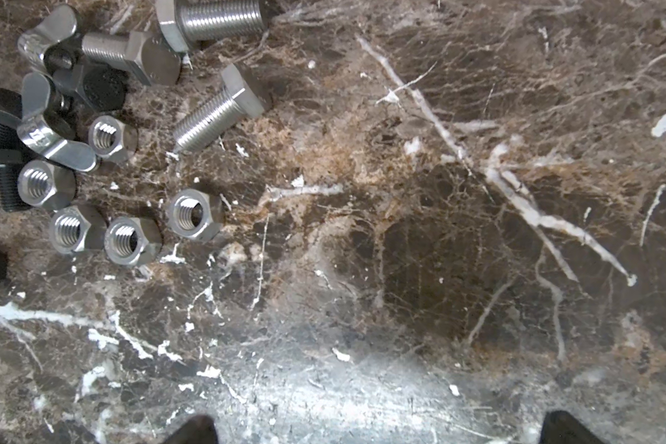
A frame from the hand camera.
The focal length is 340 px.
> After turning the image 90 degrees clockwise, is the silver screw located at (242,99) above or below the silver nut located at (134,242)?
below
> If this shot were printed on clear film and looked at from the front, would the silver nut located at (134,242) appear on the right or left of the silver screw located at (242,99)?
left
